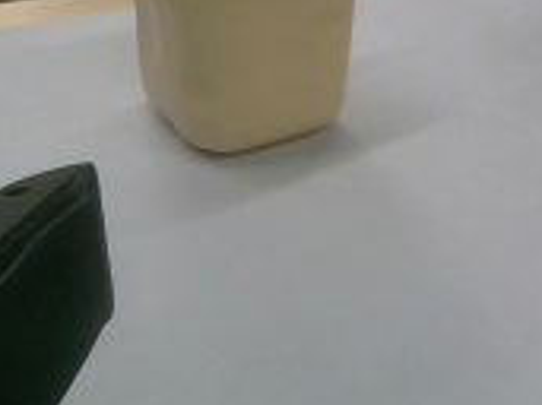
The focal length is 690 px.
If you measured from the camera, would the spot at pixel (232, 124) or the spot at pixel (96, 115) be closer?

the spot at pixel (232, 124)

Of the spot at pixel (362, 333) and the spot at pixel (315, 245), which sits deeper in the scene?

the spot at pixel (315, 245)

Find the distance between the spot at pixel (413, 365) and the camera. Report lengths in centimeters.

22.4 cm

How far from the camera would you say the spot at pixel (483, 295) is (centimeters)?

24.9 cm

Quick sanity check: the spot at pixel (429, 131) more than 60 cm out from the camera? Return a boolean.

false

